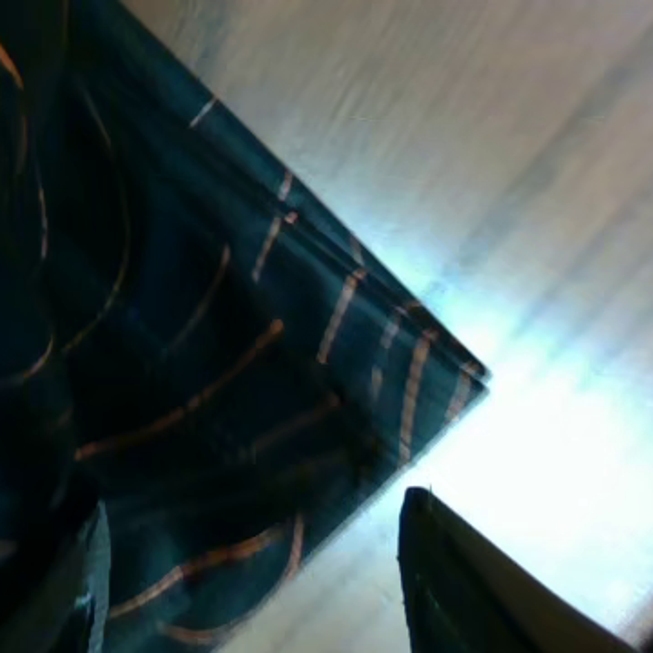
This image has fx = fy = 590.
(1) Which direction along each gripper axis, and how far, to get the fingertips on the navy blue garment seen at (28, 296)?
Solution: Left by 1.2 inches, up by 1.6 inches, forward by 0.2 inches.
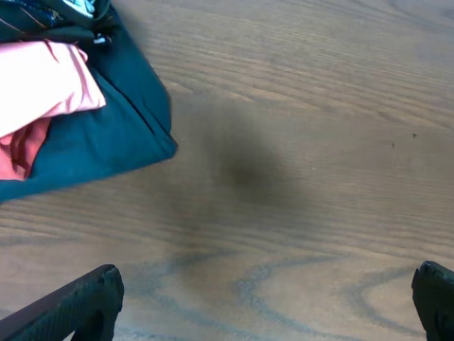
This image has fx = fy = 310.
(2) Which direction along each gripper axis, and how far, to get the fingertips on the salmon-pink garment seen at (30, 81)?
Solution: Left by 6.7 inches, up by 1.3 inches, forward by 6.0 inches.
